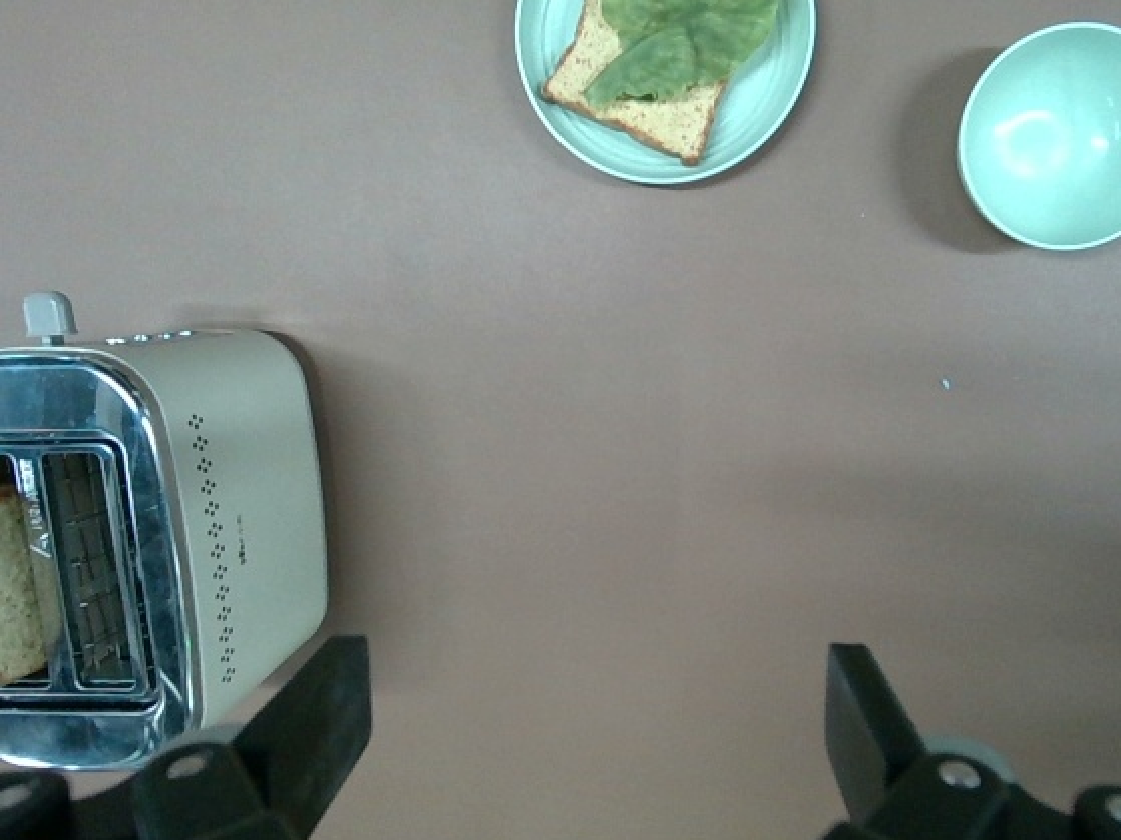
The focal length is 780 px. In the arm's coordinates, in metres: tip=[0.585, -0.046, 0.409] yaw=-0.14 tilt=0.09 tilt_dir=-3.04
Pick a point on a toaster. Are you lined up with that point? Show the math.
Toaster: pixel (163, 474)
Spot straight below the gripper: (681, 415)
Gap right in the picture ≈ -0.278 m
Gap up in the picture ≈ -0.007 m
Picture right, in the arm's axes = (cos(yaw), sin(yaw)) = (cos(-0.14), sin(-0.14)) = (0.990, -0.140)
Picture up, in the arm's axes = (-sin(yaw), cos(yaw)) = (0.140, 0.990)
Move = gap right × picture right + gap up × picture up = -0.278 × (0.990, -0.140) + (-0.007) × (0.140, 0.990) = (-0.276, 0.032) m
Goal = tip + move = (0.585, -0.046) + (-0.276, 0.032) = (0.309, -0.014) m
Distance to move = √((-0.276)² + 0.032²) = 0.278 m
Lined up (within 0.02 m)? 0.278 ≥ 0.02, so no
